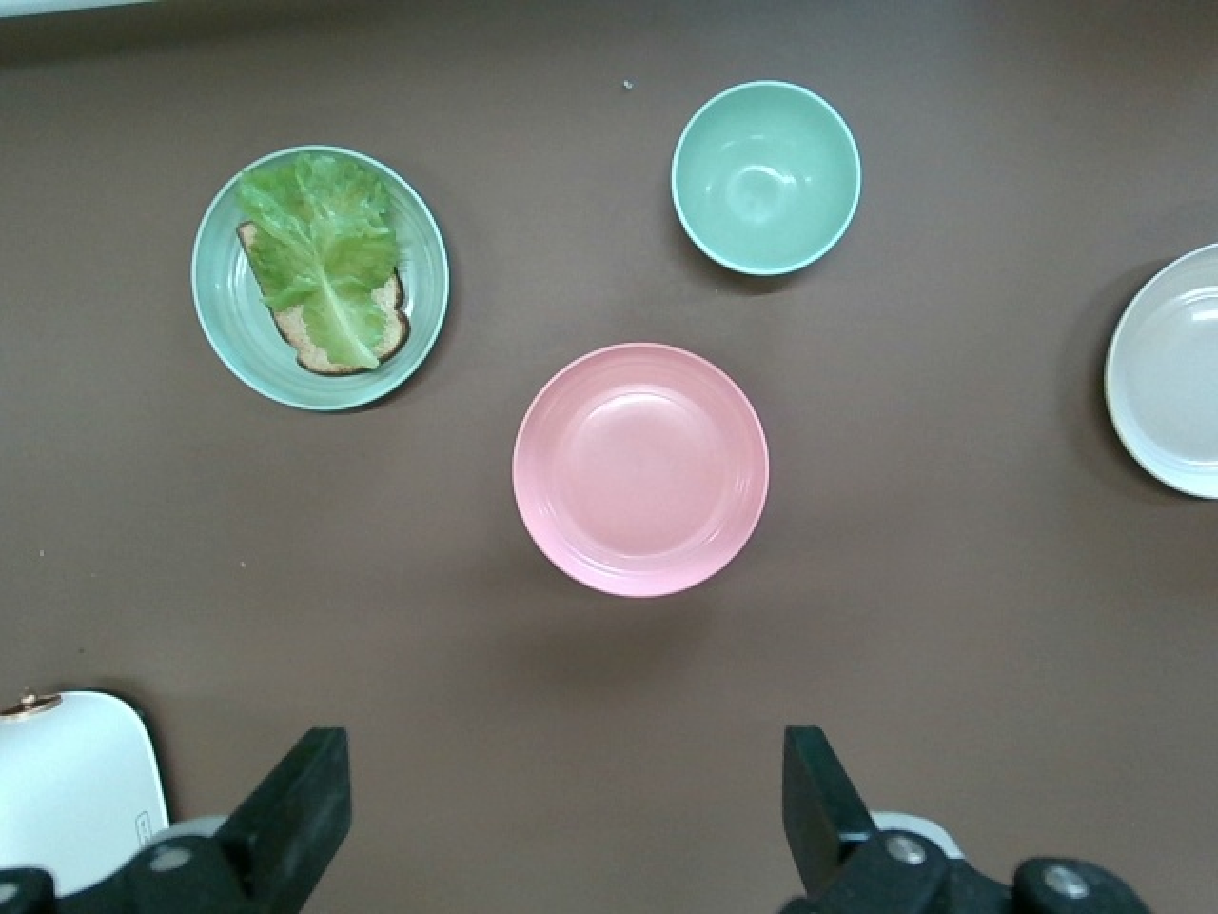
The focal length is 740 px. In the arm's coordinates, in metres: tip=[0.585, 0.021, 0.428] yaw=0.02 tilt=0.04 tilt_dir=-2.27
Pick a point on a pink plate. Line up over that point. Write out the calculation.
Pink plate: at (640, 465)
Spot straight below the gripper: (617, 479)
Offset right in the picture: about 0.018 m
Offset up in the picture: about 0.011 m
Picture right, in the arm's axes = (cos(yaw), sin(yaw)) = (cos(0.02), sin(0.02)) = (1.000, 0.020)
Picture up, in the arm's axes = (-sin(yaw), cos(yaw)) = (-0.020, 1.000)
Move = offset right * picture right + offset up * picture up = 0.018 * (1.000, 0.020) + 0.011 * (-0.020, 1.000) = (0.018, 0.011) m
Target = tip + move = (0.585, 0.021) + (0.018, 0.011) = (0.603, 0.032) m
Distance to move = sqrt(0.018^2 + 0.011^2) = 0.021 m
Lined up before the move (within 0.02 m)? 0.021 >= 0.02, so no
